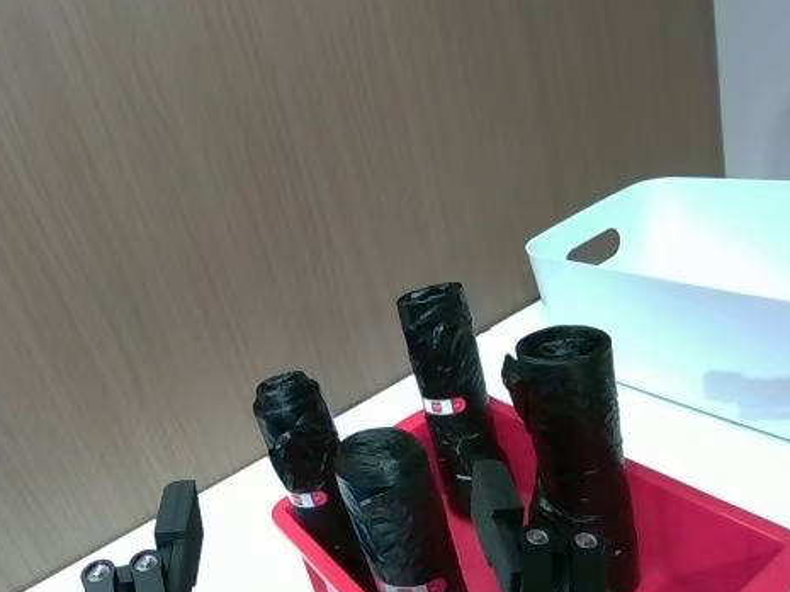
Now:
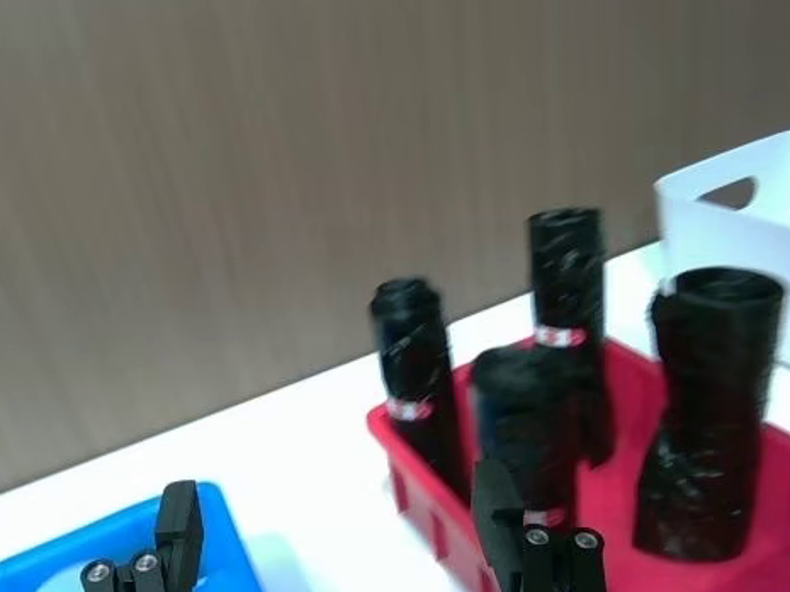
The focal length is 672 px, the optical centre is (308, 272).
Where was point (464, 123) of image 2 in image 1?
[345, 213]
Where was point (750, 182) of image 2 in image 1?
[610, 235]
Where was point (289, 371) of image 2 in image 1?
[211, 473]
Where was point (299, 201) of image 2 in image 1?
[197, 307]
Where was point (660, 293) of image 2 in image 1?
[510, 356]
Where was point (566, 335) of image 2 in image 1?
[448, 405]
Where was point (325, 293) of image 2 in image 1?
[236, 391]
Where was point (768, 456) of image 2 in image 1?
[638, 493]
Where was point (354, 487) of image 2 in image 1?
[277, 583]
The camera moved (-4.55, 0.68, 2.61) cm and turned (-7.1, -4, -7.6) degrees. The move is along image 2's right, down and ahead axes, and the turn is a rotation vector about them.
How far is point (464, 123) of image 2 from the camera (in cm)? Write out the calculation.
Match in image 1: (345, 213)
Lens distortion: small
Without the rotation = (345, 213) rotated by (7.1, 4, 7.6) degrees = (407, 136)
Disparity in x = 407 - 464 = -57 px
Pixels from centre = 407 - 308 = 99 px
Depth = (focal length · move right - pixels from centre · move ahead) / disparity = (672 · (-4.55) - 99 · 2.61) / (-57) = (-3057.6 - 258.39) / (-57) = -3315.99 / (-57) = 58.2 cm
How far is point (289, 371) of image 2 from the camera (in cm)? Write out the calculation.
Match in image 1: (211, 473)
Lens distortion: small
Without the rotation = (211, 473) rotated by (7.1, 4, 7.6) degrees = (241, 373)
Disparity in x = 241 - 289 = -48 px
Pixels from centre = 241 - 308 = -67 px
Depth = (focal length · move right - pixels from centre · move ahead) / disparity = (672 · (-4.55) - (-67) · 2.61) / (-48) = (-3057.6 - (-174.87)) / (-48) = -2882.73 / (-48) = 60.1 cm
